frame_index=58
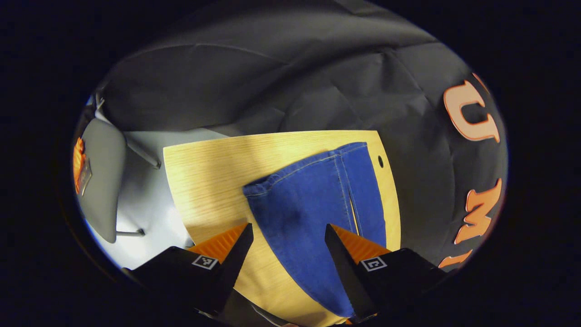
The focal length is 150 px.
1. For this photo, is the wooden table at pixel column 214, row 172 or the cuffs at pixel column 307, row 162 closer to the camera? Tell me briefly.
The wooden table is the nearer one.
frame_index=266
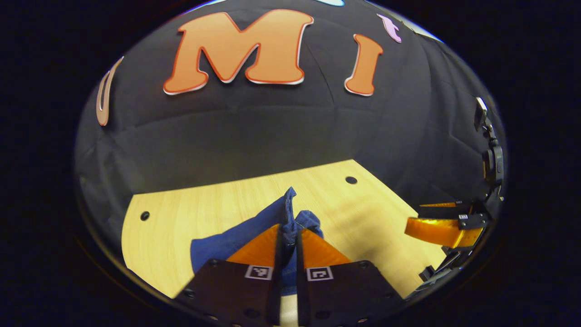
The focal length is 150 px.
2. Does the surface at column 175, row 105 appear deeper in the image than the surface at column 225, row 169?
nope
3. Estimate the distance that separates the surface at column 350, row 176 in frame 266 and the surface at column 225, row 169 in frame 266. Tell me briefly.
0.559 meters
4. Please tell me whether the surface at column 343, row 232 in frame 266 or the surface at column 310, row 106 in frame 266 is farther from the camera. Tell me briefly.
The surface at column 310, row 106 in frame 266 is deeper.
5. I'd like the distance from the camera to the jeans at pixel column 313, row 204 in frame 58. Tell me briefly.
Its depth is about 0.232 meters.
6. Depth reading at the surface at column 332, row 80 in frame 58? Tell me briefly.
The camera is 0.569 meters from the surface at column 332, row 80 in frame 58.
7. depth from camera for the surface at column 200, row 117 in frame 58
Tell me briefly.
0.613 meters from the camera.
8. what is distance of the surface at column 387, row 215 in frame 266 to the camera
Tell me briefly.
It's 0.439 meters away.
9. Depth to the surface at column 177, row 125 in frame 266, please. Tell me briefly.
It's roughly 0.294 meters from the lens.
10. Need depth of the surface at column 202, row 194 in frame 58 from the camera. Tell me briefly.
0.139 meters or so.
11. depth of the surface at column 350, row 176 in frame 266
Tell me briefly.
The surface at column 350, row 176 in frame 266 sits about 0.669 meters away.
